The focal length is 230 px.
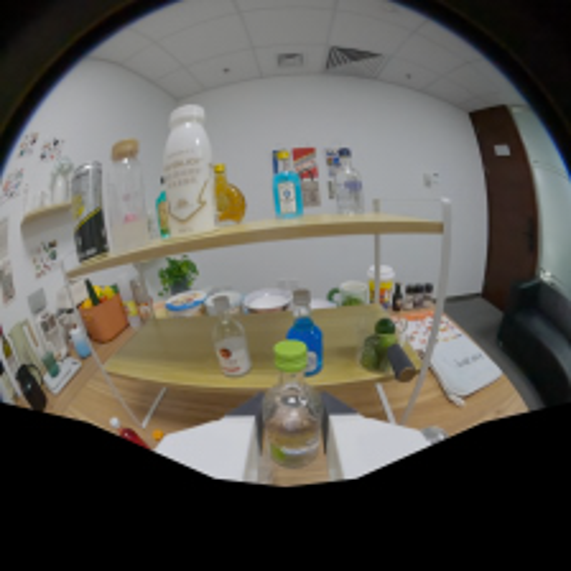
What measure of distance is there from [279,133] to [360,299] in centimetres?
175.6

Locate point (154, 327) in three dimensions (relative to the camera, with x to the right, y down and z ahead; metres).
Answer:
(-0.266, 0.082, 0.391)

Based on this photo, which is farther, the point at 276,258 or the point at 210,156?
the point at 276,258

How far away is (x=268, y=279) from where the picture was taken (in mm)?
2108

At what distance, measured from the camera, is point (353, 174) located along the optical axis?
26.1 cm

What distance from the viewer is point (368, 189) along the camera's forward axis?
1794 millimetres

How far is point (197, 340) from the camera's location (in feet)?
1.119

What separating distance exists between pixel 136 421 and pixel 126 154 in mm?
447

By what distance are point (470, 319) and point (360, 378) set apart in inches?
93.42

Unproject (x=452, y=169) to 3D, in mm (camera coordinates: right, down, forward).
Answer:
(1818, -1285, 1620)

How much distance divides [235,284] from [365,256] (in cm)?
127.7

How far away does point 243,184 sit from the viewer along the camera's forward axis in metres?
1.820

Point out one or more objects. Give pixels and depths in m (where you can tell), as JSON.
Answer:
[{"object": "clear jar", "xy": [126, 192]}, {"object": "small clear bottle", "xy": [291, 426]}, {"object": "two-tier wooden shelf", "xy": [383, 228], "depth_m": 0.168}, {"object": "orange pot", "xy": [105, 314], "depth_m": 0.602}, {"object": "red label", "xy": [228, 347], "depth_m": 0.234}, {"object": "blue-labelled bottle", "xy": [289, 192], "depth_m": 0.272}]

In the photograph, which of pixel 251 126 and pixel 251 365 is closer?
pixel 251 365

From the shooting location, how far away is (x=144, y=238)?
217mm

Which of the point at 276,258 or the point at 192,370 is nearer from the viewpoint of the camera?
the point at 192,370

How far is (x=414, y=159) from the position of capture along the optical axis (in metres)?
1.647

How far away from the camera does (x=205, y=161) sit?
0.180 metres
